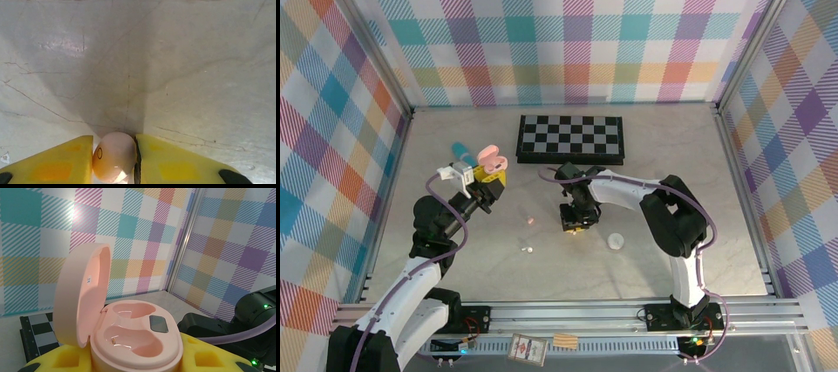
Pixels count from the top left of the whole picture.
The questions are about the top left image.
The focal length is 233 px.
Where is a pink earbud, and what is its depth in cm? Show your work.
Position in the image: (113, 155)
Edges: (112, 183), (116, 131)
Span in the image = √((116 − 112)² + (183 − 131)²) = 52 px
Physical span ≈ 1.8 cm
Depth = focal length × physical span / span in the image = 233 × 1.8 / 52 = 8.1 cm
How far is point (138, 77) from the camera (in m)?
0.077
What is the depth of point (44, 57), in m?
0.083
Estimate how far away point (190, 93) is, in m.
0.076
